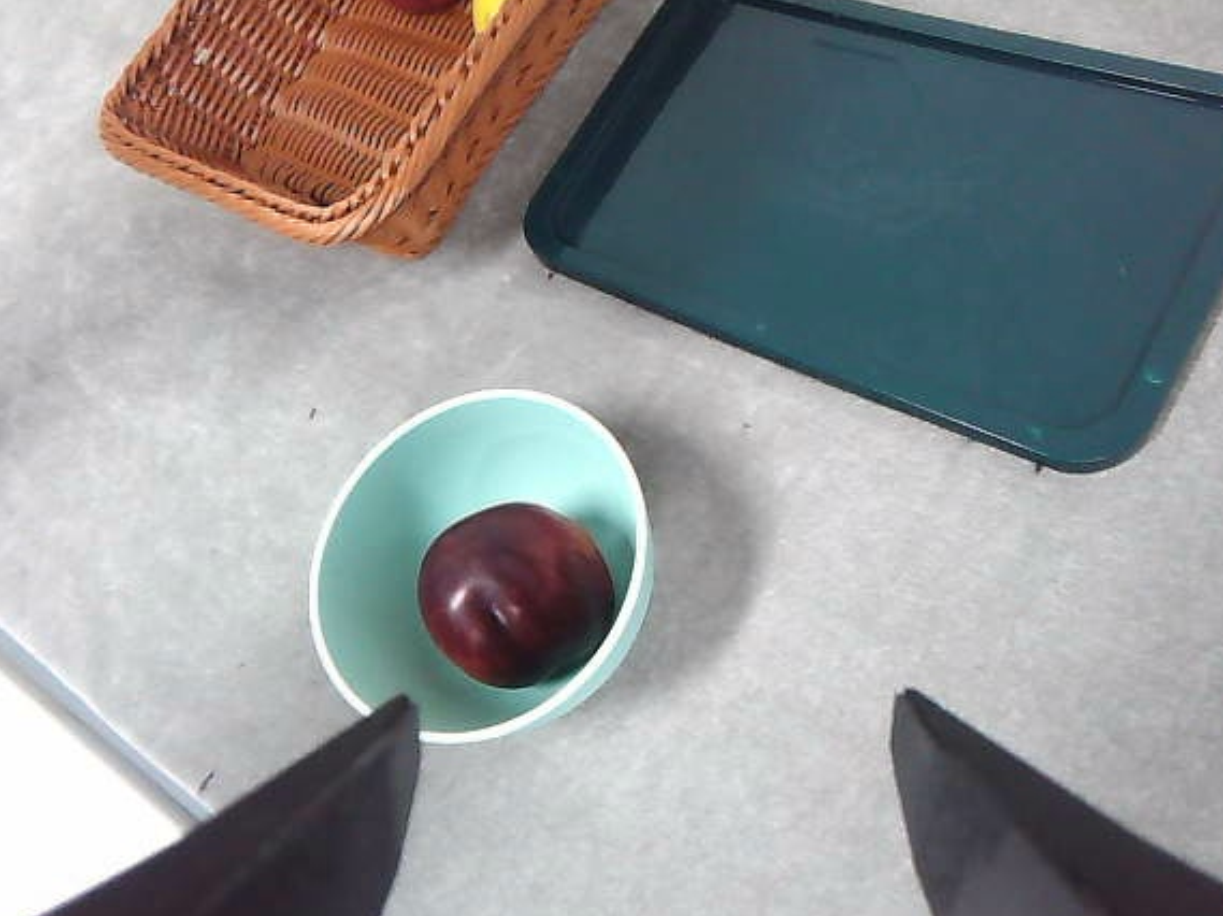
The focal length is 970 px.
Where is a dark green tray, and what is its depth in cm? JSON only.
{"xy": [916, 218], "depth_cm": 37.3}
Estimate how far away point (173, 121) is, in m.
0.469
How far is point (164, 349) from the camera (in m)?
0.474
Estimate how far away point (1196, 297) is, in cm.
32.7
